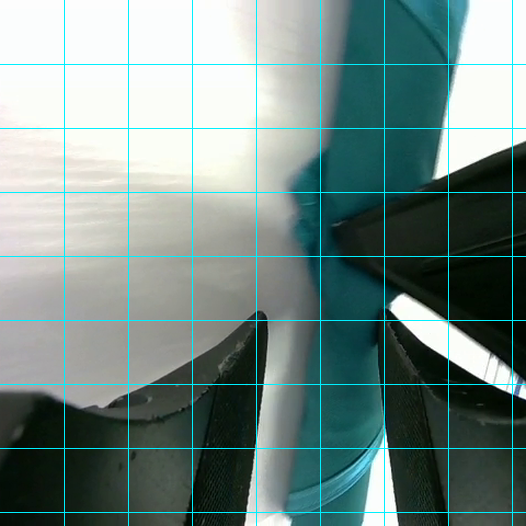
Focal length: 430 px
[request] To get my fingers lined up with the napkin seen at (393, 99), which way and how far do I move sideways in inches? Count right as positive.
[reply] 1.0
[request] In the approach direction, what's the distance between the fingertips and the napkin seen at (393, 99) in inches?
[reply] 2.0
